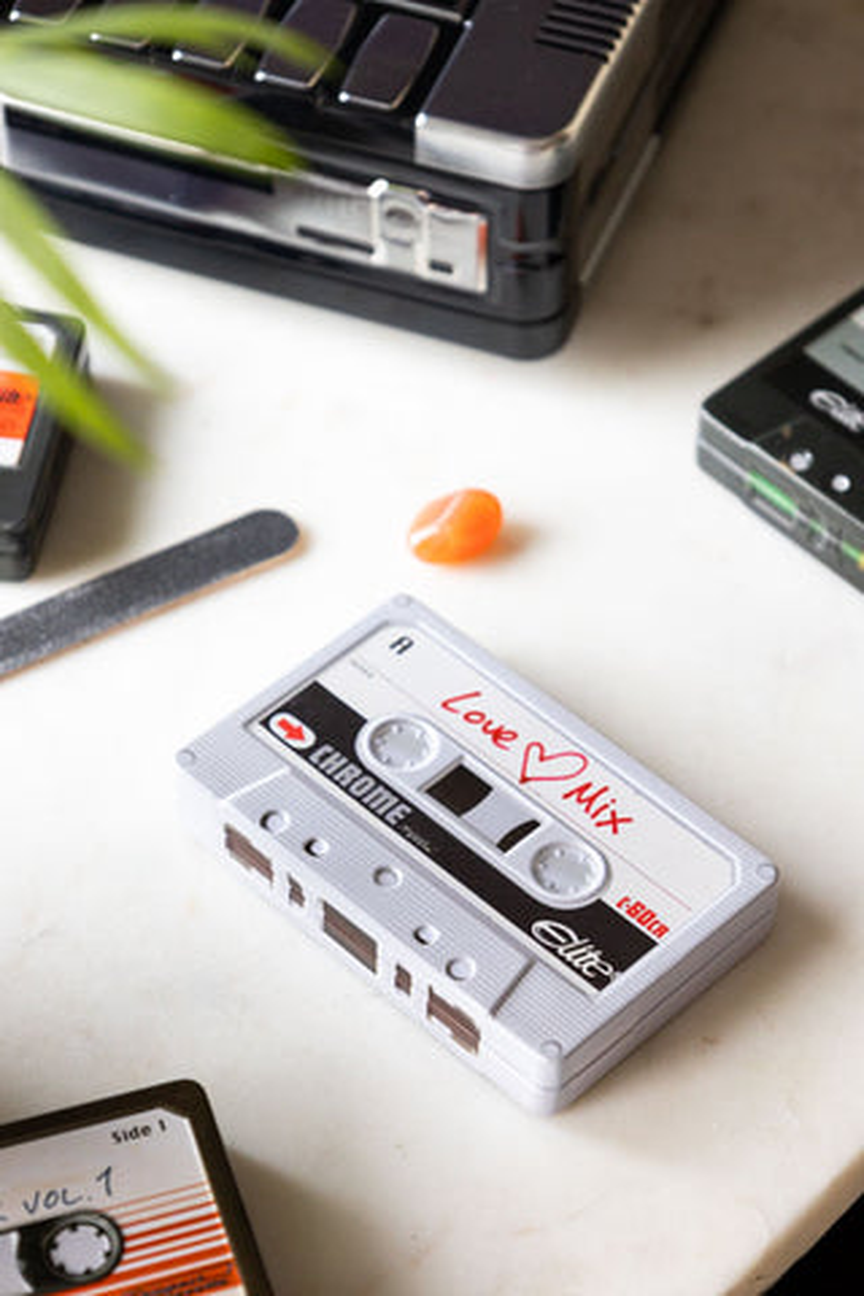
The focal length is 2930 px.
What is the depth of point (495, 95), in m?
0.64
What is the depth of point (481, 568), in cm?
64.2
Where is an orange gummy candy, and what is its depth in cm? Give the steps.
Pixel: (457, 527)
Opposite edges: (411, 546), (500, 506)
Apparent size = sqrt((500 - 411)^2 + (546 - 506)^2) = 98 px
Physical size: about 2.1 cm
Depth = focal length * physical size / apparent size = 2930 * 2.1 / 98 = 62.8 cm
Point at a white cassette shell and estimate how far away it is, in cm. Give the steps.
Pixel: (454, 862)
Opposite edges: (233, 716), (703, 986)
Apparent size = sqrt((703 - 233)^2 + (986 - 716)^2) = 542 px
Physical size: about 10.5 cm
Depth = focal length * physical size / apparent size = 2930 * 10.5 / 542 = 56.8 cm
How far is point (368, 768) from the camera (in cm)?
58.5
